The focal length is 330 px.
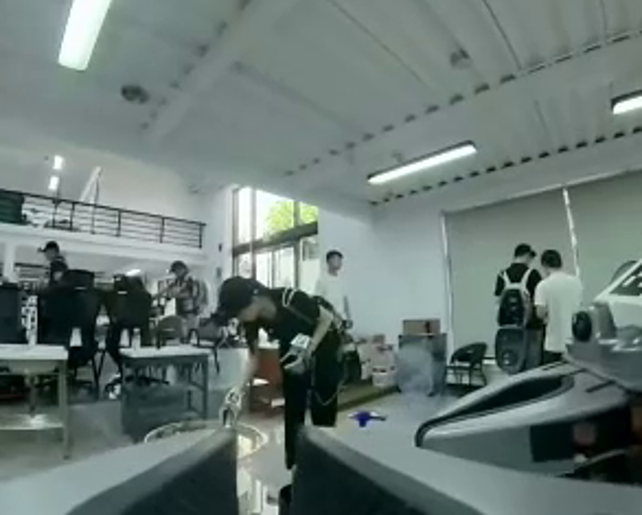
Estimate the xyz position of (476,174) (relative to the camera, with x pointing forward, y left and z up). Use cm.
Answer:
(486.6, -237.3, 125.6)

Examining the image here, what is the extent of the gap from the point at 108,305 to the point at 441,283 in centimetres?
468.0

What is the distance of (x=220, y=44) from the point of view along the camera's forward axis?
206.7 cm

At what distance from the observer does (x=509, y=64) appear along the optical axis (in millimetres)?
2487

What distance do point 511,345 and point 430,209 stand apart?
2.61 meters

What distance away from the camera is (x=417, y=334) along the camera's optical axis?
16.819 feet

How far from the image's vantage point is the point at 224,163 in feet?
12.95

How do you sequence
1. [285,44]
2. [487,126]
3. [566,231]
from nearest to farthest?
[285,44]
[487,126]
[566,231]

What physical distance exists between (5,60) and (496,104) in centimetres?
435.7

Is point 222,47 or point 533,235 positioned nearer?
point 222,47

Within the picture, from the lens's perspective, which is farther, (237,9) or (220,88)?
(220,88)

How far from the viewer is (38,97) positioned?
2224mm

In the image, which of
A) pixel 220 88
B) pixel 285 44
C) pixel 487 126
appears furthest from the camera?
pixel 487 126

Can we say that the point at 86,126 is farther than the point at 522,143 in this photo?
No

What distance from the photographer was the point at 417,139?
3.67 meters

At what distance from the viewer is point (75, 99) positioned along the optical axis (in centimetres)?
240.0

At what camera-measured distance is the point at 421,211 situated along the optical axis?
549.8 centimetres

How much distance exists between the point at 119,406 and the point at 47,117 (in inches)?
114.85

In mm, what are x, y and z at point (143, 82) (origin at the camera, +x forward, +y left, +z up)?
(2400, 1472, 1533)

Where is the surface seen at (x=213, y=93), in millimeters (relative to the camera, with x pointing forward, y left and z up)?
(2708, 928, 1496)

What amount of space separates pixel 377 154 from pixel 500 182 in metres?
2.13

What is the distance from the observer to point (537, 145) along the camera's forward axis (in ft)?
12.87

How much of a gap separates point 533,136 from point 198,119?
12.819 ft
